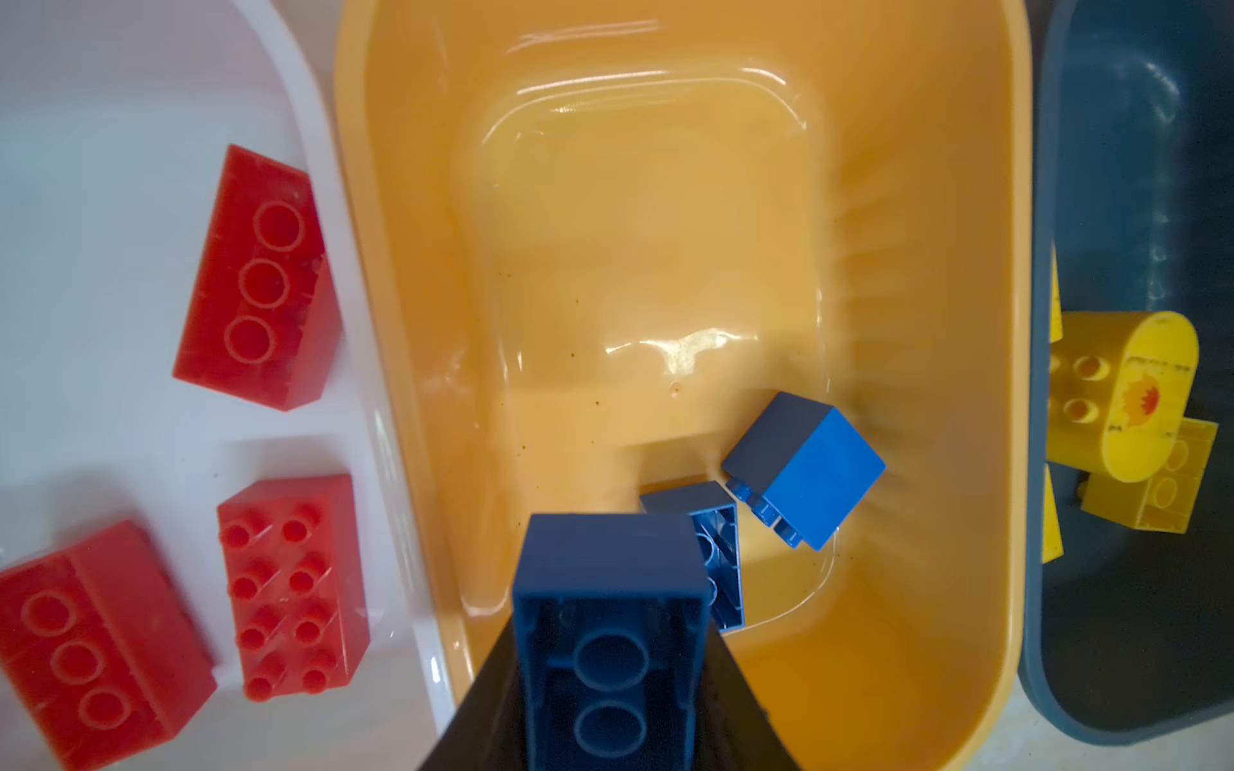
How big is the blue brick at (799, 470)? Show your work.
True span ~ 4.4 cm
Opposite edges: (760, 520), (843, 416)
Span in the image = sqrt((843 - 760)**2 + (520 - 416)**2) = 133 px
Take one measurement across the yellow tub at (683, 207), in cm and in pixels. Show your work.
True span ~ 16.5 cm
Opposite edges: (389, 385), (1026, 385)
Span in the image = 1026 - 389 = 637 px
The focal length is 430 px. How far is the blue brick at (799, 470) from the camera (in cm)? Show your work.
Distance from the camera = focal length * true span / span in the image = 430 * 4.4 / 133 = 14.2 cm
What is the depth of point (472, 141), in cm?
14.2
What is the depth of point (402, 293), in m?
0.09
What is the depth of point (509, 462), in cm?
16.2
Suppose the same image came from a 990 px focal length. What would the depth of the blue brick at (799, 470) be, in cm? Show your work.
Distance from the camera = focal length * true span / span in the image = 990 * 4.4 / 133 = 32.8 cm
